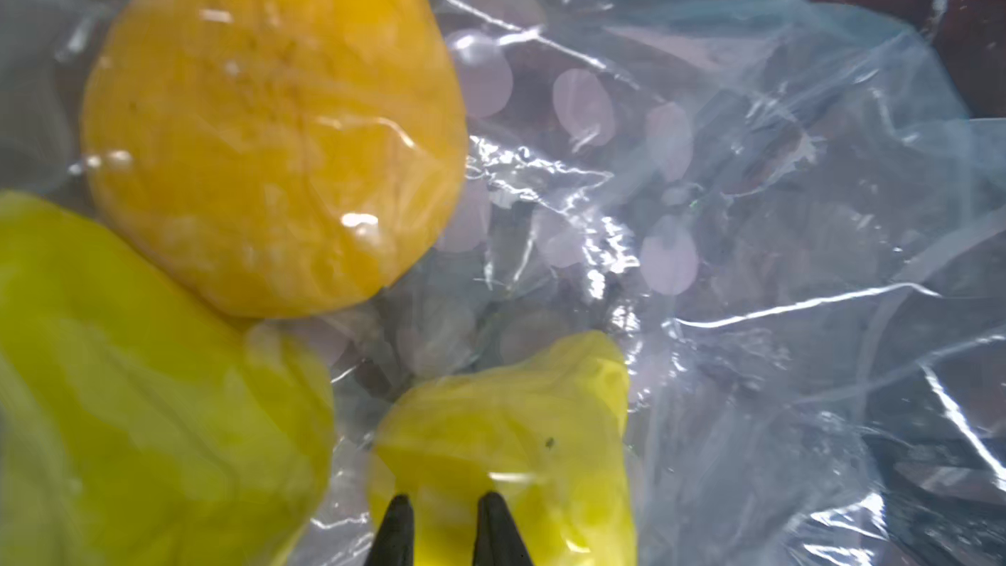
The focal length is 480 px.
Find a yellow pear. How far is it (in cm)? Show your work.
Pixel: (539, 445)
Opposite edges: (368, 501), (629, 489)
Span in the image = sqrt((629 - 368)**2 + (501 - 489)**2) = 261 px
Actual span ~ 6.1 cm
Distance from the camera = focal length * actual span / span in the image = 480 * 6.1 / 261 = 11.2 cm
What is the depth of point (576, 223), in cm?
16.9
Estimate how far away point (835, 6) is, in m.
0.201
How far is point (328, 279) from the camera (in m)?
0.095
